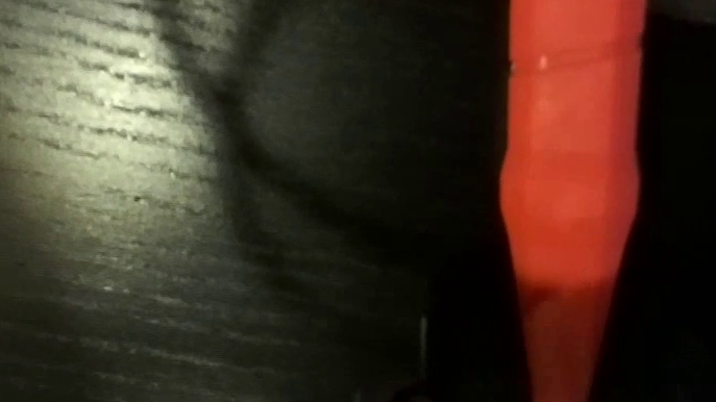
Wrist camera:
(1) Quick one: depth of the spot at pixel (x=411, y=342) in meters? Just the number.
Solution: 0.179
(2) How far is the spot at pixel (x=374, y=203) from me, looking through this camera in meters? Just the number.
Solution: 0.172
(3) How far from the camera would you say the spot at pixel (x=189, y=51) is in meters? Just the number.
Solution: 0.170
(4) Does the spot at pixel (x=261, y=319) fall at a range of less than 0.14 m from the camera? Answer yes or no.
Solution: No.
